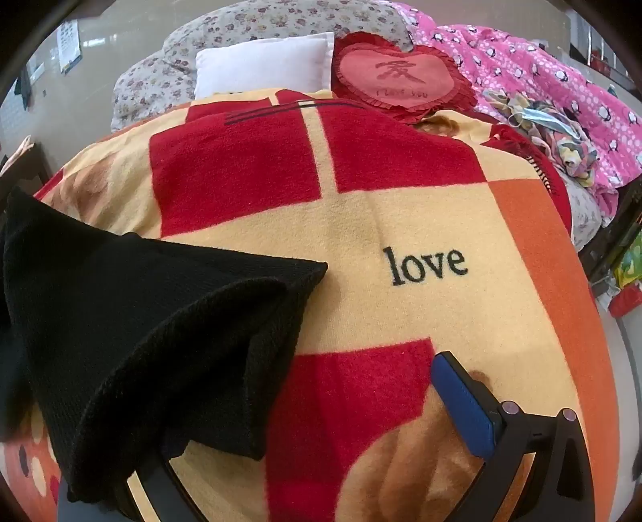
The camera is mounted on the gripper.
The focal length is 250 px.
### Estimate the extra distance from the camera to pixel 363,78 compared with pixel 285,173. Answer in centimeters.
34.4

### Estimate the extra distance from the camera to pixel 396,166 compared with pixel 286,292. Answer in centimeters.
4.3

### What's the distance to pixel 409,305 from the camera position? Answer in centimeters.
12.2

